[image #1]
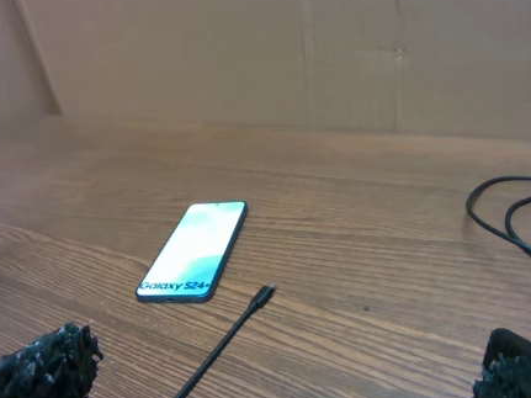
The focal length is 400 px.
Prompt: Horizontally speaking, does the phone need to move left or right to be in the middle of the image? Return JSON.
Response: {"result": "right"}

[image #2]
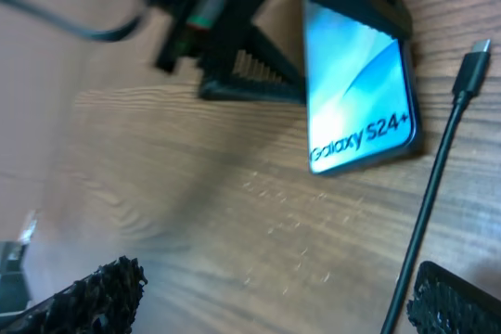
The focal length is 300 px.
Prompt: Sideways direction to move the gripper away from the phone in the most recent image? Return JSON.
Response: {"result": "left"}

